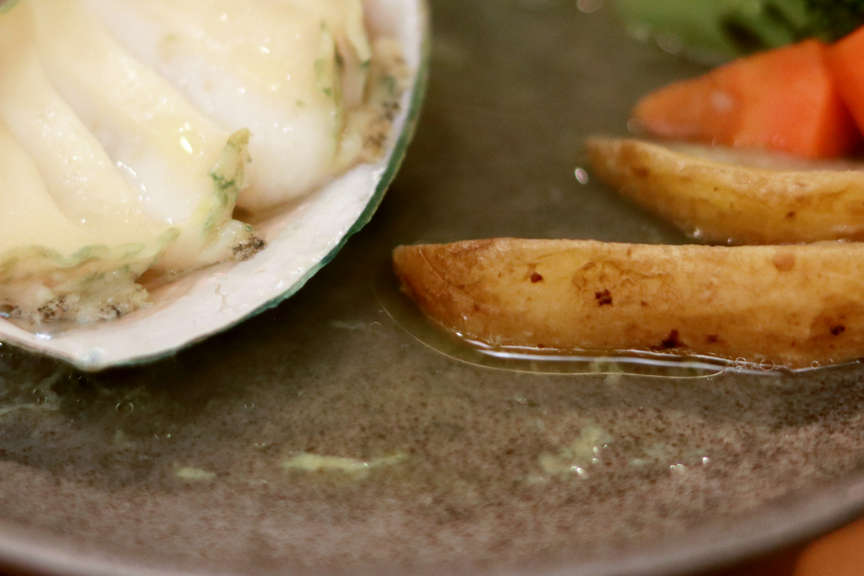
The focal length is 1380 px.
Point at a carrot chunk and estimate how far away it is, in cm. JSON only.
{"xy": [758, 104], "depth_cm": 19.1}
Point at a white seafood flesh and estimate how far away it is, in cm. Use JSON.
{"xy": [145, 114], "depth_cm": 18.1}
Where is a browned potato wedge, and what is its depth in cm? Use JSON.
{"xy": [692, 297], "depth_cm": 16.6}
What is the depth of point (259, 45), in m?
0.186
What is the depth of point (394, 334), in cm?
17.8
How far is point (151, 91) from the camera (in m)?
0.183
